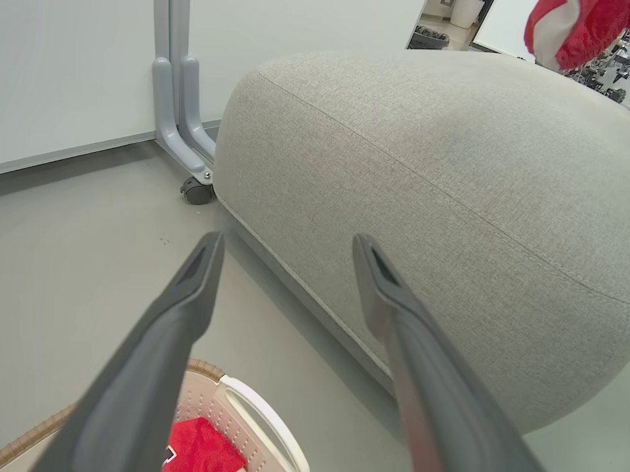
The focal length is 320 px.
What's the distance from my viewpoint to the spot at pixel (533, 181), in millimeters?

322 mm.

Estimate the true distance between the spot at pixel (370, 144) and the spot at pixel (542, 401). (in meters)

0.288 m.

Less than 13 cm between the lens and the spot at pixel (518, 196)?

Nope.

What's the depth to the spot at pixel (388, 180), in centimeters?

33.0 cm.

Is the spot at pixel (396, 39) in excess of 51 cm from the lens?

Yep.

